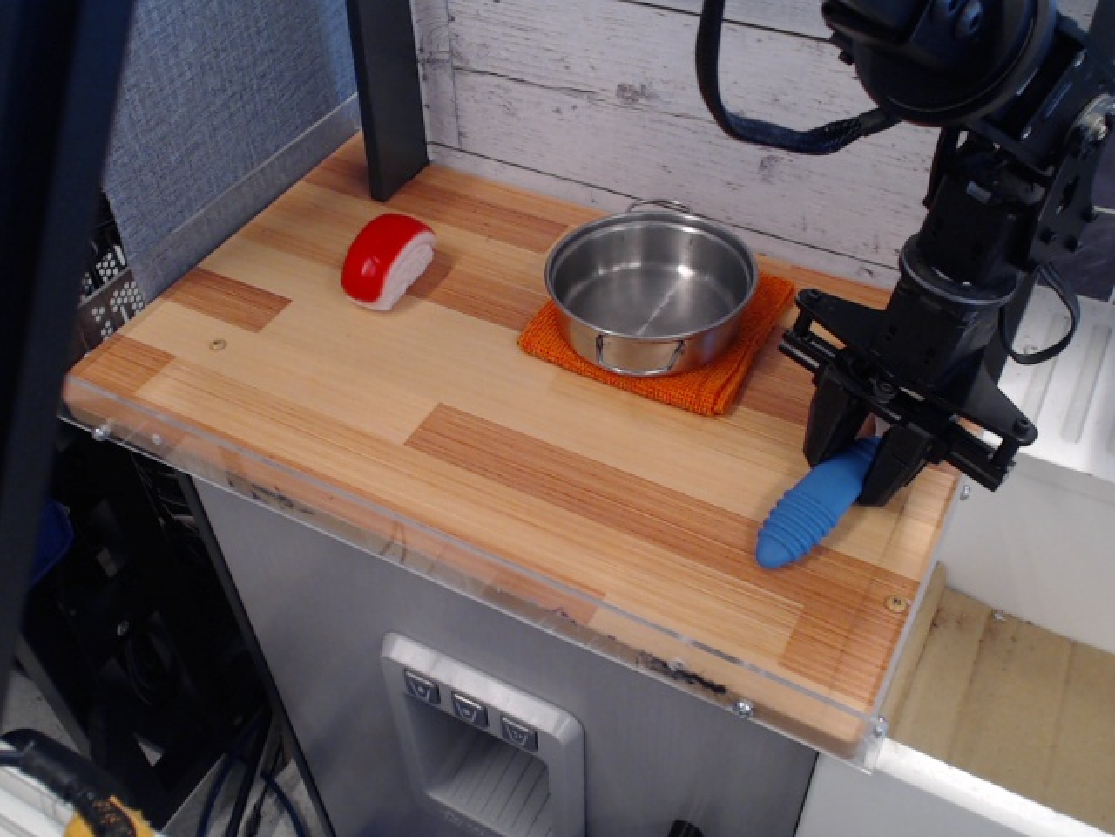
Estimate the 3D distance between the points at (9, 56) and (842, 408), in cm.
35.3
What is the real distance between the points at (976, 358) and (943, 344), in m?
0.04
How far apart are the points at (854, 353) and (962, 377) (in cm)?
4.2
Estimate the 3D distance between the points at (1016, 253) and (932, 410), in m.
0.07
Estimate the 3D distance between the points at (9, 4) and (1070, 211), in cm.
32.6
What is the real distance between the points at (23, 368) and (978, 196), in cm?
30.2
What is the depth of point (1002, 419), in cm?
38.7
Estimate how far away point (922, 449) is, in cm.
40.2
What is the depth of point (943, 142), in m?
0.35
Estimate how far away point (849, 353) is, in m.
0.42
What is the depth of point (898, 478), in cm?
41.7
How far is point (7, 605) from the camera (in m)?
0.15
